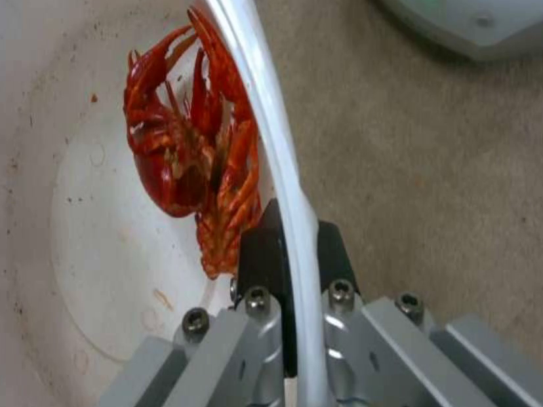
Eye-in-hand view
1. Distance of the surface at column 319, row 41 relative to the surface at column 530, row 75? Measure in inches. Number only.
15.8
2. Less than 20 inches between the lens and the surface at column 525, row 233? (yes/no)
no
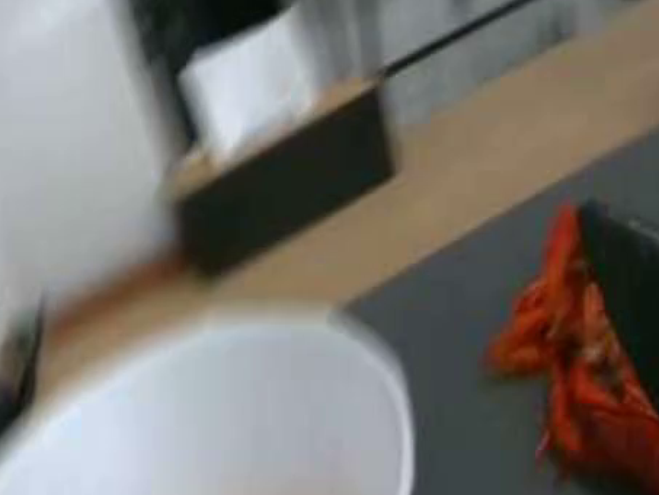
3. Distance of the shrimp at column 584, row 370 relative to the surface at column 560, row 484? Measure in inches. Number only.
1.9
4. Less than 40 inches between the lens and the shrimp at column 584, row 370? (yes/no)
yes
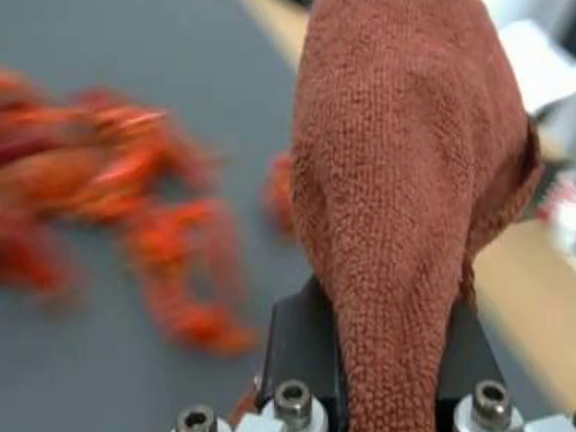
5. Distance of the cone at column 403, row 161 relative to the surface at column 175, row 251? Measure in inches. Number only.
8.7
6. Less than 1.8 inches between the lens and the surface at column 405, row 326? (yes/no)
no
